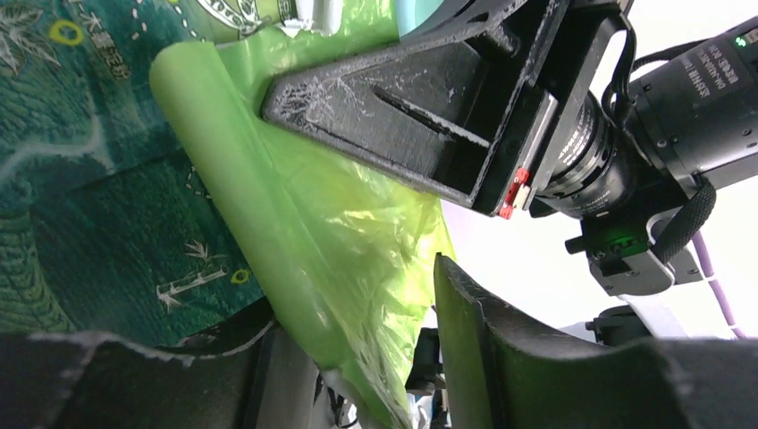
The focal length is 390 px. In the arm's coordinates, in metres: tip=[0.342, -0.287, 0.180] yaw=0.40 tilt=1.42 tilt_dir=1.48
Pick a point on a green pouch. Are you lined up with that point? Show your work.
Green pouch: pixel (341, 234)
Where the gripper would land, going straight down: (380, 263)
Error right in the image ≈ -0.036 m
Error up in the image ≈ 0.007 m
Image right, in the arm's axes = (cos(yaw), sin(yaw)) = (cos(0.40), sin(0.40)) = (0.921, 0.389)
Image up, in the arm's axes = (-sin(yaw), cos(yaw)) = (-0.389, 0.921)
Move = error right × image right + error up × image up = -0.036 × (0.921, 0.389) + 0.007 × (-0.389, 0.921) = (-0.036, -0.008) m
New position = tip + move = (0.342, -0.287) + (-0.036, -0.008) = (0.306, -0.295) m
Length of the move = √((-0.036)² + (-0.008)²) = 0.037 m
Lined up (within 0.02 m)? 0.037 ≥ 0.02, so no
